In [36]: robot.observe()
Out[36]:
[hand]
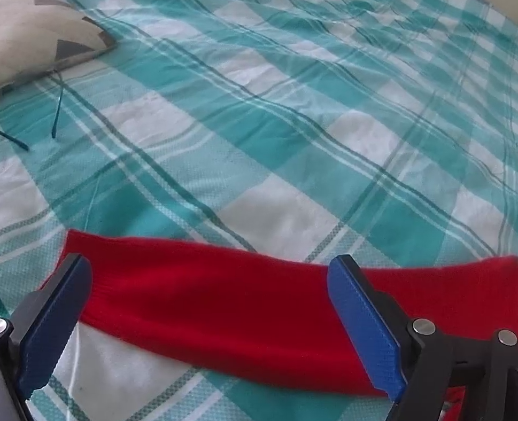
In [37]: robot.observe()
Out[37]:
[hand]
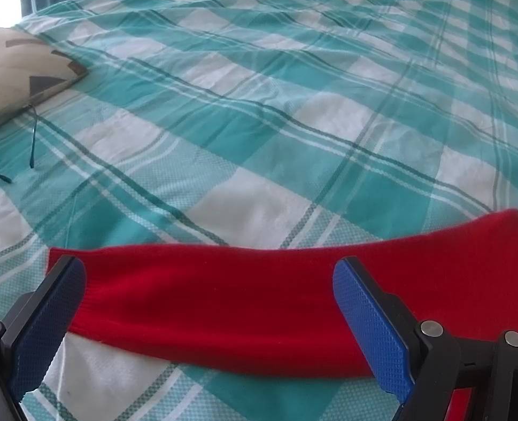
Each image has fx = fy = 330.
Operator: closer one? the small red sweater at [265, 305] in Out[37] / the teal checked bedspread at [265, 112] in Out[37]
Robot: small red sweater
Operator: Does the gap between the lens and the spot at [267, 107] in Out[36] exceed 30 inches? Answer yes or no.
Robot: No
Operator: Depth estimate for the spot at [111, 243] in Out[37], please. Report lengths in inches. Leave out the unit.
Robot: 9.8
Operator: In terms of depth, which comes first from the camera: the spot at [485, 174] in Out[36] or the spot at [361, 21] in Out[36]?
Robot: spot at [485, 174] in Out[36]
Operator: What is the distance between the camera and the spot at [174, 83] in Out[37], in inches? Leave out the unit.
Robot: 16.0
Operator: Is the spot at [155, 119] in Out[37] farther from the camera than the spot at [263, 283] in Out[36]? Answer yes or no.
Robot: Yes
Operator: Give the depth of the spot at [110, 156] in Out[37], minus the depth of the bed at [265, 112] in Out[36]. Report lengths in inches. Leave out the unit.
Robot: -2.2
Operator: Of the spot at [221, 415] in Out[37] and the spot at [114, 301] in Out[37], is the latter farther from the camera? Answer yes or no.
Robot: Yes
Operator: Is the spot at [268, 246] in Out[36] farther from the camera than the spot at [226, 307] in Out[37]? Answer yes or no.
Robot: Yes
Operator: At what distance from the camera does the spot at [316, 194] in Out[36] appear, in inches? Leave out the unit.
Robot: 11.9
